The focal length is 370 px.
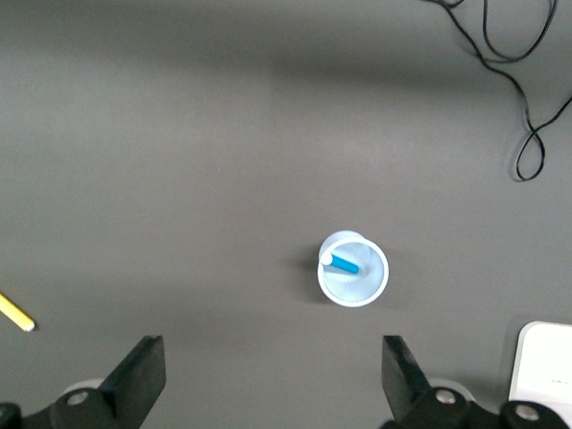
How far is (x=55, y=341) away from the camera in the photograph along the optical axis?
0.59 m

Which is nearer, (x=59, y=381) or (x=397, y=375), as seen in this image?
(x=397, y=375)

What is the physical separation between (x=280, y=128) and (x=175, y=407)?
0.47 m

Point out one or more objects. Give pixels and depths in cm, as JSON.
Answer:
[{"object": "blue marker", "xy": [344, 264], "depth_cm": 52.1}, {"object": "pale blue cup", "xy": [365, 285], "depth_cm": 51.8}]

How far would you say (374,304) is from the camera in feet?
1.88

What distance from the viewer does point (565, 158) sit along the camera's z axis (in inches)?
21.57

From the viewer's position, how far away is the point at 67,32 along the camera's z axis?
0.55 metres

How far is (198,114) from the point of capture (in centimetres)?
55.9

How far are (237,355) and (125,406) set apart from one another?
493 millimetres

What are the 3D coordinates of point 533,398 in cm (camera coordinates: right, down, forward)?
(38.7, 28.9, 56.9)

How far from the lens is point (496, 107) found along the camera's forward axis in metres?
0.55

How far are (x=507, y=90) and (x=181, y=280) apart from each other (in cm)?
56.9

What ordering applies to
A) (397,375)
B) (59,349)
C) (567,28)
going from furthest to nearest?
(59,349)
(567,28)
(397,375)

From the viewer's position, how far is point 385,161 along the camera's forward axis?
556 mm

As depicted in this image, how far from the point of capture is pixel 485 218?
1.831 feet

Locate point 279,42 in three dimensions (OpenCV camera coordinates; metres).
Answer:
(-0.009, -0.254, 0.548)

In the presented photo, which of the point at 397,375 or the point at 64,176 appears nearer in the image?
the point at 397,375

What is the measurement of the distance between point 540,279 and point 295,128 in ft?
1.46
